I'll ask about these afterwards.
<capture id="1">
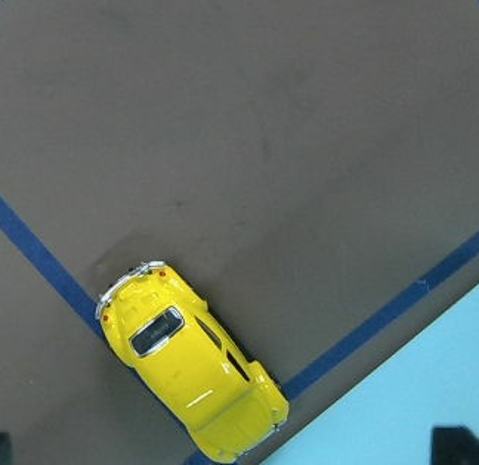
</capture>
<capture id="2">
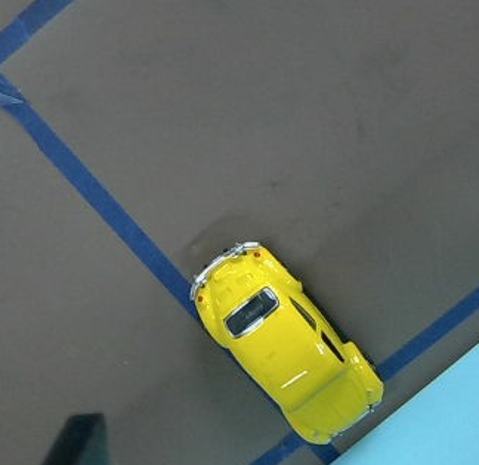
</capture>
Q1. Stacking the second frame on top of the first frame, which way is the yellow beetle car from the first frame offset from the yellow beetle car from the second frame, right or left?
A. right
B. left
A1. B. left

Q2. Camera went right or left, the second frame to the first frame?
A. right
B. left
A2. A. right

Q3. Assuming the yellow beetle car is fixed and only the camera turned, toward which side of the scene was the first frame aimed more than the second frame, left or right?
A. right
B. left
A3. A. right

